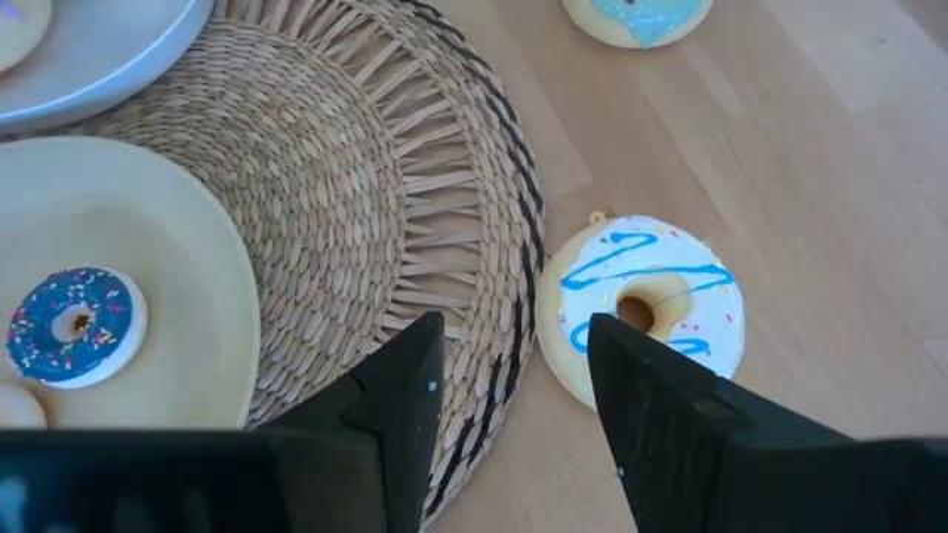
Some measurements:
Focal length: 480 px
When packing items in order from the camera's right side to its left side, would the gripper be packed before the cream donut at (633, 258)? Answer: no
Suppose two grippers wait at opposite side edges of the image. Which one, right or left, has the longer reach to the sprinkled donut at (80, 317)? Answer: right
Exchanging the cream donut at (633, 258) with the sprinkled donut at (80, 317), does the cream donut at (633, 258) travel toward the image's right or left side? Answer: left
